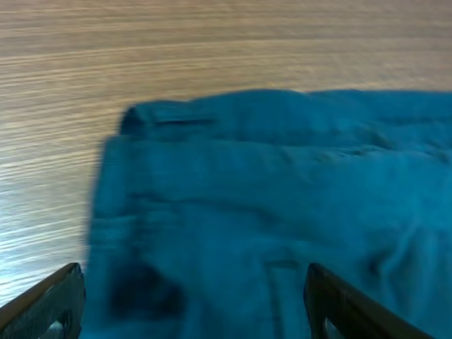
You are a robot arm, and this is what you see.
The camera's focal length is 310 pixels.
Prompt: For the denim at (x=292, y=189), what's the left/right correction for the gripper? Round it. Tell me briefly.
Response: Maybe 3 inches to the right.

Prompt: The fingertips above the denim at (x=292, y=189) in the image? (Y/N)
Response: N.

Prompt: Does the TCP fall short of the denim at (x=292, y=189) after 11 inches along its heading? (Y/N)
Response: N

